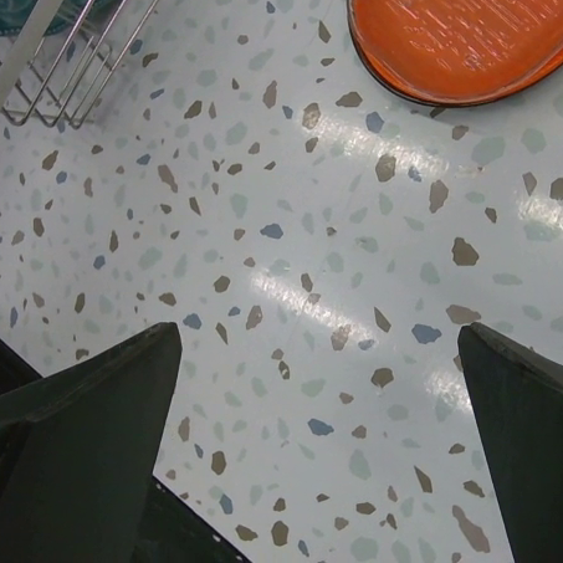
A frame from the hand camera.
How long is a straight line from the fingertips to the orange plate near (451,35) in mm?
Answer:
About 228 millimetres
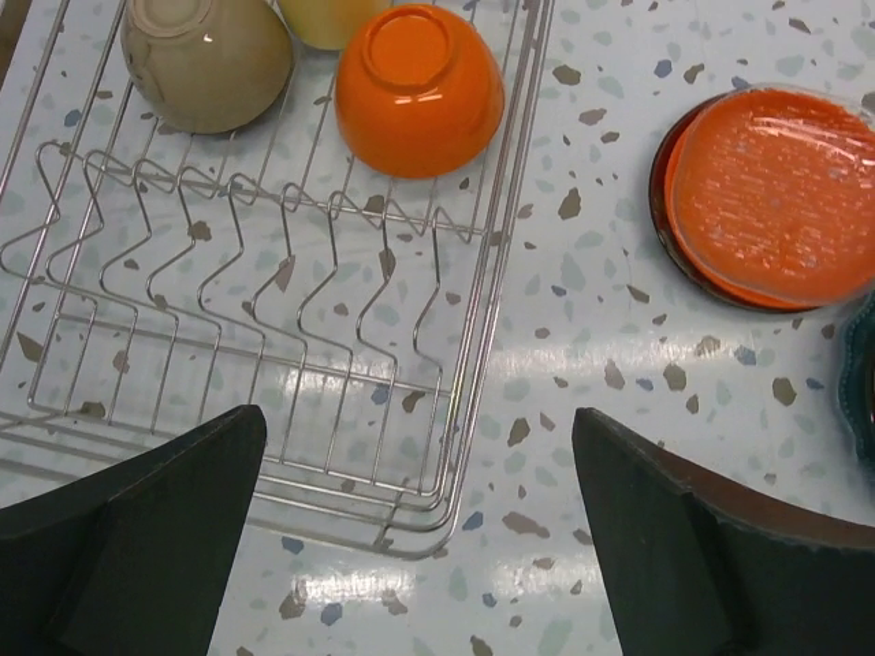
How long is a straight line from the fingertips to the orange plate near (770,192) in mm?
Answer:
About 325 millimetres
